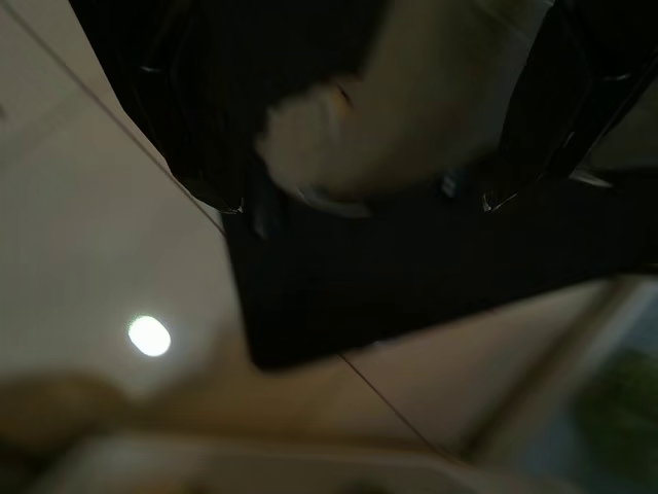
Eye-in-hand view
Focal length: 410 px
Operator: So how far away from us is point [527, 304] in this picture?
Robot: ~791 millimeters
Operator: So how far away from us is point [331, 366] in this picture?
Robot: ~669 millimeters
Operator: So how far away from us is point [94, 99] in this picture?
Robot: ~592 millimeters
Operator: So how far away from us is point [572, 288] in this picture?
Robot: ~807 millimeters
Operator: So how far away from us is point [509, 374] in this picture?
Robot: ~789 millimeters
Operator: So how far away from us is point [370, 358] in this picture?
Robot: ~690 millimeters
